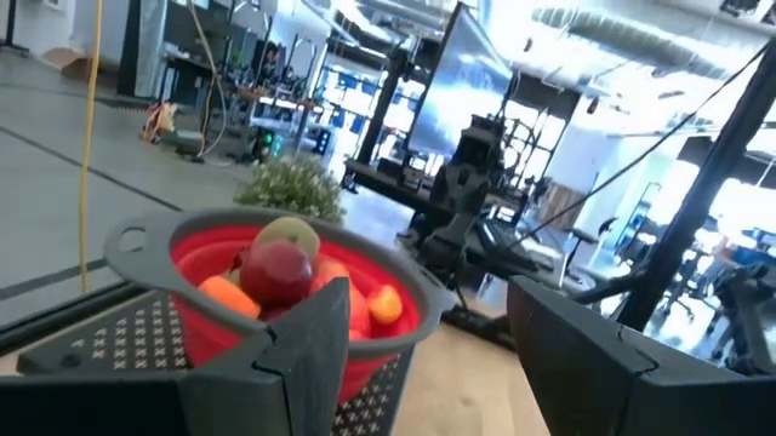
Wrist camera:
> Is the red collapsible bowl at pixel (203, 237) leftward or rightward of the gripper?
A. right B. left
B
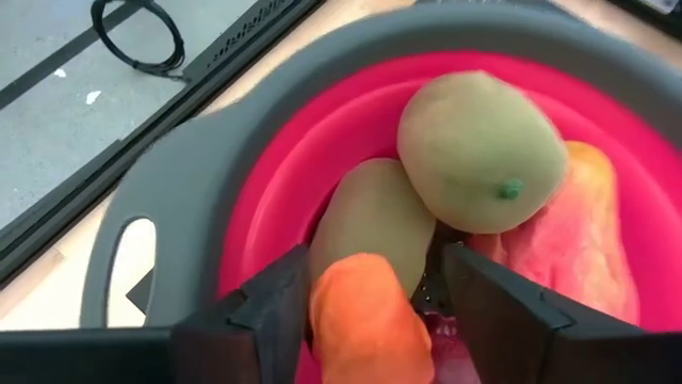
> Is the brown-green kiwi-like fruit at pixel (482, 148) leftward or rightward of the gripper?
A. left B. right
B
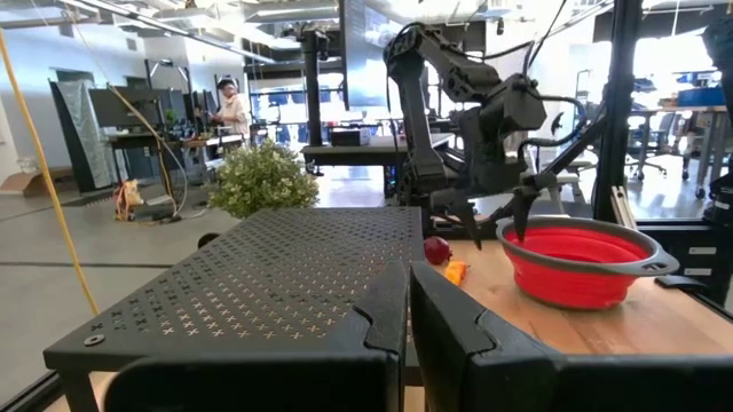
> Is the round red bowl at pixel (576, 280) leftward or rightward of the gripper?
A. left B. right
B
